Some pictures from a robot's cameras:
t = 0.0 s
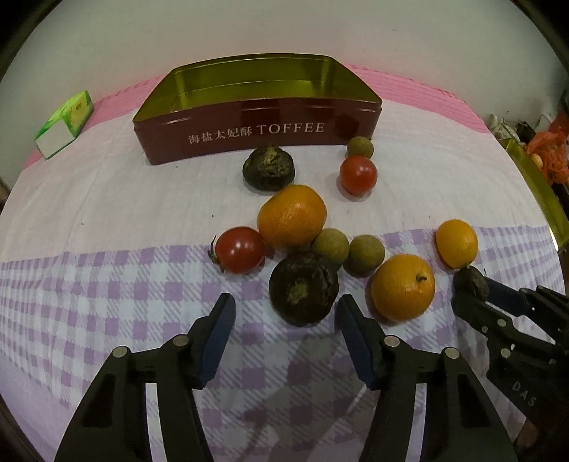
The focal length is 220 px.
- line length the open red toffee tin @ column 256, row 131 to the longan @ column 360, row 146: 9 centimeters
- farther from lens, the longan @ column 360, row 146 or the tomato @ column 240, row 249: the longan
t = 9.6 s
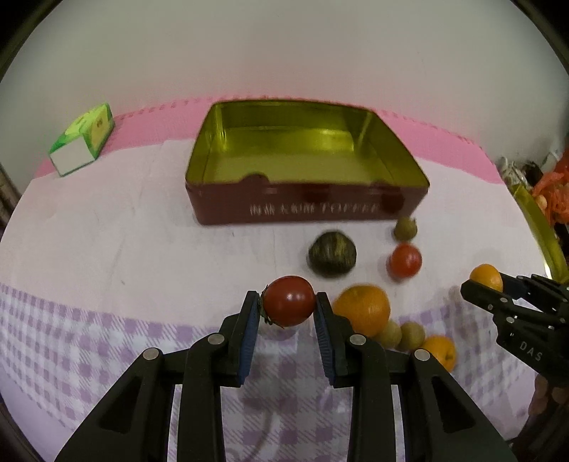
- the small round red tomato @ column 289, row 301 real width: 3 centimeters
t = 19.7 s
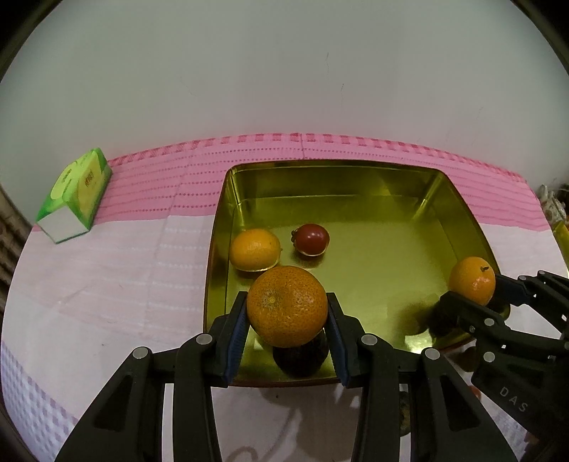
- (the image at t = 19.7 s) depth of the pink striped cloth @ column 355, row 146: 29 centimeters
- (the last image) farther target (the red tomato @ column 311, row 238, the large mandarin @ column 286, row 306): the red tomato
